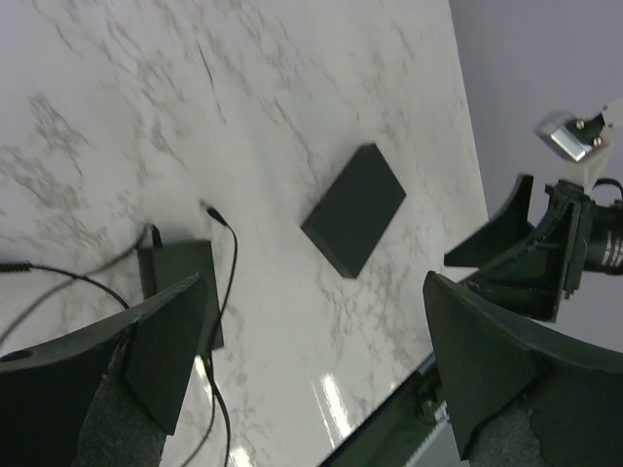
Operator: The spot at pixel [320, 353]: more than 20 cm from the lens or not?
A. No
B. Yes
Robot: B
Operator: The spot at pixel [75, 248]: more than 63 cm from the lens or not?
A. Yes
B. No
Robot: B
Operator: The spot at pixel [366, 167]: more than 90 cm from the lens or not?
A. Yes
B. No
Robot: B
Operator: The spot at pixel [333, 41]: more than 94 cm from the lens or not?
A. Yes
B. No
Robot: B
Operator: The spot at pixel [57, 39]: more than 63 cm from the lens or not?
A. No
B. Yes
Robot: A
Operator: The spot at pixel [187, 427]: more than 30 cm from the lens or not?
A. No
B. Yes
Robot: B
